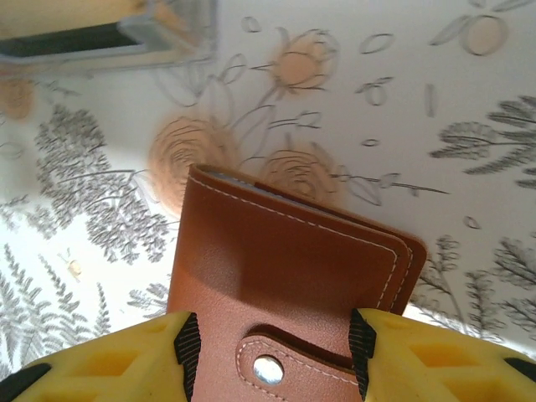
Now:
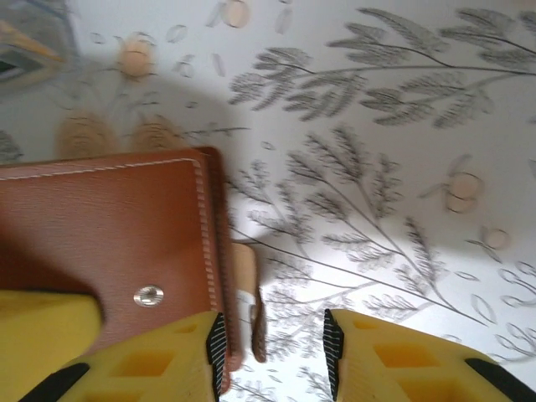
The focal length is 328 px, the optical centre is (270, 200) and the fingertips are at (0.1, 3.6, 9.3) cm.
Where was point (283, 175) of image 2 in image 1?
[482, 265]
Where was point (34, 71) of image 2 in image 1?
[157, 52]
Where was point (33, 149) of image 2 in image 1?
[121, 143]
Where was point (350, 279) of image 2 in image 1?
out of view
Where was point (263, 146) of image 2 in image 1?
[464, 222]
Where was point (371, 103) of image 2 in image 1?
out of view
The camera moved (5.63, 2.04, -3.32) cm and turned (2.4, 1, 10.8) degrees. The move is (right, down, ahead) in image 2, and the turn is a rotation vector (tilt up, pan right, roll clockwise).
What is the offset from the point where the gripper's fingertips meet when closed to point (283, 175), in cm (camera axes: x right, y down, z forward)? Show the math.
Same point in image 1: (482, 265)
Lens distortion: small
With the camera's turn undone = (482, 265) rotated by (-2.4, -1, -10.8) degrees = (485, 238)
Shift in x = 485 - 283 = 202 px
Pixels from centre = 485 - 270 = 215 px
Depth = (focal length * move right - pixels from centre * move ahead) / shift = (328 * 5.63 - 215 * (-3.32)) / 202 = (1846.64 - (-713.8)) / 202 = 2560.44 / 202 = 12.7 cm
Right of the camera = (x - centre x) * depth / focal length = (283 - 270) * 12.7 / 328 = 0.5 cm
Down from the camera = (y - centre y) * depth / focal length = (175 - 200) * 12.7 / 328 = -1.0 cm
From the fingertips = (right, down, depth) - fingertips = (0.5, -1.0, 12.7) - (0.1, 3.6, 9.3) = (0.4, -4.6, 3.4) cm
Between the fingers? no
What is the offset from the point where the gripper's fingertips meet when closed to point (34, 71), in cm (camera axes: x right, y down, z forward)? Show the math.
Same point in image 1: (157, 52)
Lens distortion: small
With the camera's turn undone = (157, 52) rotated by (-2.4, -1, -10.8) degrees = (128, 91)
Shift in x = 128 - 34 = 94 px
Pixels from centre = 128 - 270 = -142 px
Depth = (focal length * move right - pixels from centre * move ahead) / shift = (328 * 5.63 - (-142) * (-3.32)) / 94 = (1846.64 - 471.44) / 94 = 1375.2 / 94 = 14.6 cm
Right of the camera ~ -10.6 cm
Down from the camera ~ -5.9 cm
From the fingertips = (right, down, depth) - fingertips = (-10.6, -5.9, 14.6) - (0.1, 3.6, 9.3) = (-10.7, -9.5, 5.3) cm
Between the fingers? no
